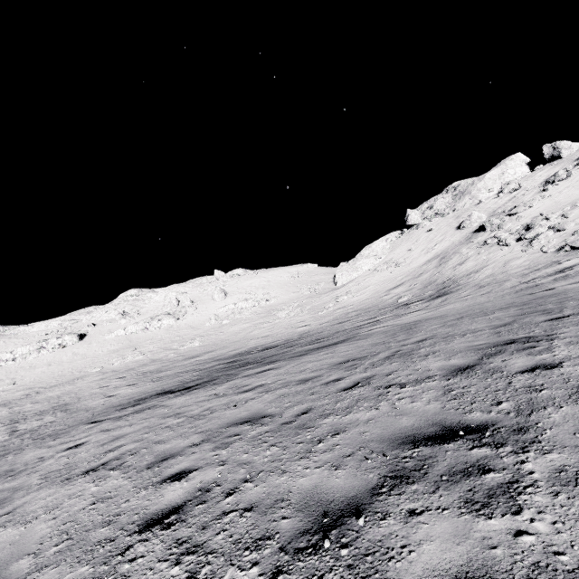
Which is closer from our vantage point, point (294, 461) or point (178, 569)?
point (178, 569)

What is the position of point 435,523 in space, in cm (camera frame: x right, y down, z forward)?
(109, 175, 216)

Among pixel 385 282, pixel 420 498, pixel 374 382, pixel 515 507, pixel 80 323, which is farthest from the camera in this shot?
pixel 80 323

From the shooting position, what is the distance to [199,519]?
3.14m

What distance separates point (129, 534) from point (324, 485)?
235 cm

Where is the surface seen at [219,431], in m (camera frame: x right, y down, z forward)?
(-1.45, 2.95, 6.00)

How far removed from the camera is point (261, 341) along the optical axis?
97.5ft

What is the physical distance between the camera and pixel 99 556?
3102 mm

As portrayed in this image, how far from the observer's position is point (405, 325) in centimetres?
1483

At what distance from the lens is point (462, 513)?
7.15 ft

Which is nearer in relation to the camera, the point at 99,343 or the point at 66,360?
the point at 66,360

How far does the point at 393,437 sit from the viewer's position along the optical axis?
11.9ft

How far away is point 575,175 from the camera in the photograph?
29469 mm

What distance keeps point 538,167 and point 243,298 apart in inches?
1852

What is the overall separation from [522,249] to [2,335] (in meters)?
80.8

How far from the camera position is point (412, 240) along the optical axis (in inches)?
1842

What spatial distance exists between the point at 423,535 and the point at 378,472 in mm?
912

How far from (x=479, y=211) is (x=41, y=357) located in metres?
66.3

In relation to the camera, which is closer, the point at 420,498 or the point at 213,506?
the point at 420,498

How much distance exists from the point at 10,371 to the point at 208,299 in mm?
29989

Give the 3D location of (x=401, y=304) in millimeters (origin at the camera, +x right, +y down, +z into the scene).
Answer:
(9932, 1327, 25734)

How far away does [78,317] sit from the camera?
60.7 m

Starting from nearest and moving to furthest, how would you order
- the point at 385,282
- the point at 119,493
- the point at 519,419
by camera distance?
the point at 519,419 < the point at 119,493 < the point at 385,282
